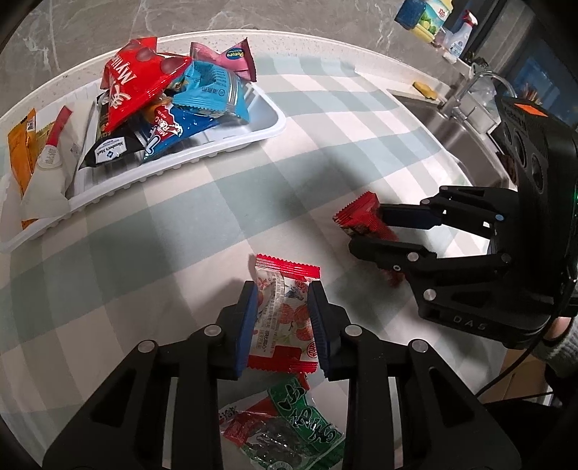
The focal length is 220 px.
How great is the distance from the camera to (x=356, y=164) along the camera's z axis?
0.21 metres

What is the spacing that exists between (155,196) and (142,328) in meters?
0.09

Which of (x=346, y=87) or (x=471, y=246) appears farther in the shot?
(x=346, y=87)

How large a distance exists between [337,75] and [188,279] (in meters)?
0.40

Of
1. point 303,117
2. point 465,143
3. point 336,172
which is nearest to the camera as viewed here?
point 336,172

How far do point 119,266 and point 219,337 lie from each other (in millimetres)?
93

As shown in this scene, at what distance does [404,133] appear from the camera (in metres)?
0.29

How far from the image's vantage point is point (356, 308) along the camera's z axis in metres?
0.14

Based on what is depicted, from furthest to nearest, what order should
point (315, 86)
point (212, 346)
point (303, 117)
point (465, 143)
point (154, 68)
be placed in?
1. point (465, 143)
2. point (315, 86)
3. point (303, 117)
4. point (154, 68)
5. point (212, 346)

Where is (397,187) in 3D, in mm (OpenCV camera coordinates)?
(123, -47, 215)

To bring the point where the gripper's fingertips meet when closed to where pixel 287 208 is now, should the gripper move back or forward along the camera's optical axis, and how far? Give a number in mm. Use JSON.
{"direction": "forward", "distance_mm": 34}

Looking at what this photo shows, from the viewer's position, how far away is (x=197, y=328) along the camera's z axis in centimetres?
11.4

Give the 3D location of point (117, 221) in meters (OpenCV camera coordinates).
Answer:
(-0.116, -0.007, 0.125)

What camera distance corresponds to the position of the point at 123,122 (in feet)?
0.37

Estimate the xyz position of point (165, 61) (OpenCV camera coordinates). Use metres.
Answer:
(-0.081, -0.118, 0.105)

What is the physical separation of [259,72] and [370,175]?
0.21m

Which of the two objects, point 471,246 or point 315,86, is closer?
point 471,246

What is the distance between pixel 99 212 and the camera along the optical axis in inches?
4.84

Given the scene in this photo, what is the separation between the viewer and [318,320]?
89 millimetres

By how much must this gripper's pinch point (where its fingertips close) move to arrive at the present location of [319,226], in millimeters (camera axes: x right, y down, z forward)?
(27, -39, 35)

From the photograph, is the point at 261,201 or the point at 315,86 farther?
the point at 315,86

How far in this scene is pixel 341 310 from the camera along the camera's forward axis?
0.300 ft

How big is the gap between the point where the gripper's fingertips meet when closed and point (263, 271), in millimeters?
19

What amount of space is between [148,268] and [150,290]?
1.5cm

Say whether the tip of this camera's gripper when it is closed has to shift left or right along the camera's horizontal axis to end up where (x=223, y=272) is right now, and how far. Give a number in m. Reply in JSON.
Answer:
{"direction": "left", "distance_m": 0.036}

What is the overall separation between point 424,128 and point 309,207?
1.079ft

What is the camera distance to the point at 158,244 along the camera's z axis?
0.421ft
